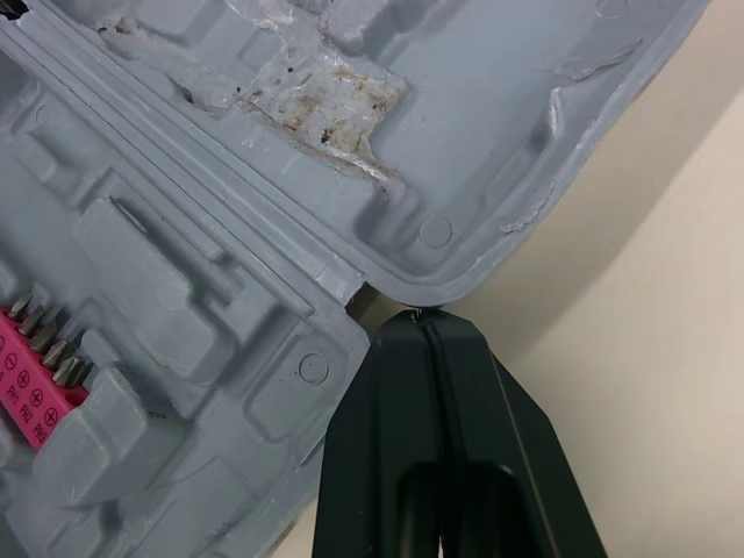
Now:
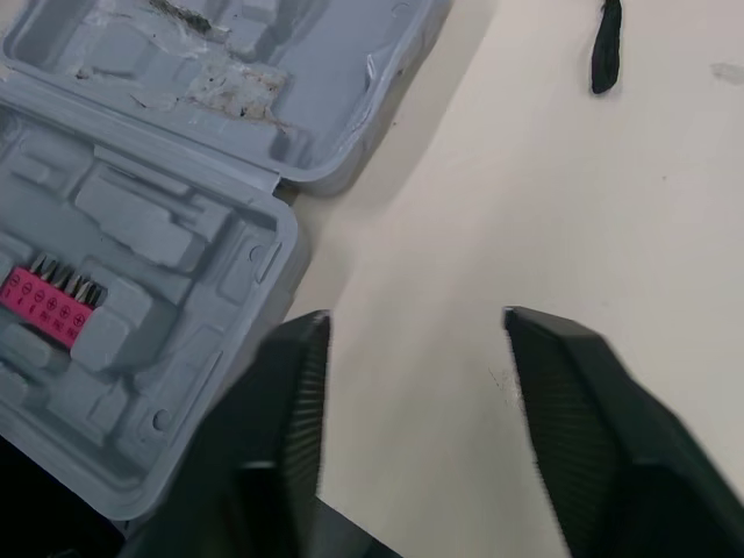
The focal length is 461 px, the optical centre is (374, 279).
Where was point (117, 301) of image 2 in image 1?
[102, 408]
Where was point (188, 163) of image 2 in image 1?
[230, 213]
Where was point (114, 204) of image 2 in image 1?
[122, 249]
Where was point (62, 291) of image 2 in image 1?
[40, 360]
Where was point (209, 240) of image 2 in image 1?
[242, 341]
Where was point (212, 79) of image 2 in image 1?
[291, 70]
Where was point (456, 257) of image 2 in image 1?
[637, 483]
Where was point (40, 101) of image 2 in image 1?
[56, 65]
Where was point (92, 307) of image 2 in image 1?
[71, 400]
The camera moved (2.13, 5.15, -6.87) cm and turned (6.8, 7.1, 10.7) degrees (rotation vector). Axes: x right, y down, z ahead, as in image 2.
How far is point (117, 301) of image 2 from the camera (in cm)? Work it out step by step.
Match in image 1: (102, 408)
Lens distortion: small
Without the rotation = (102, 408) rotated by (-6.8, -7.1, -10.7) degrees = (41, 545)
Shift in y = 545 − 301 = 244 px
Pixels from centre = 545 − 279 = 266 px
Depth = (focal length × move down − pixels from centre × move ahead) / shift = (461 × 5.15 − 266 × (-6.87)) / 244 = (2374.15 − (-1827.42)) / 244 = 4201.57 / 244 = 17.2 cm
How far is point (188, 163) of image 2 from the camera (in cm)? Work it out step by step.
Match in image 1: (230, 213)
Lens distortion: small
Without the rotation = (230, 213) rotated by (-6.8, -7.1, -10.7) degrees = (161, 300)
Shift in y = 300 − 163 = 137 px
Pixels from centre = 300 − 279 = 21 px
Depth = (focal length × move down − pixels from centre × move ahead) / shift = (461 × 5.15 − 21 × (-6.87)) / 137 = (2374.15 − (-144.27)) / 137 = 2518.42 / 137 = 18.4 cm
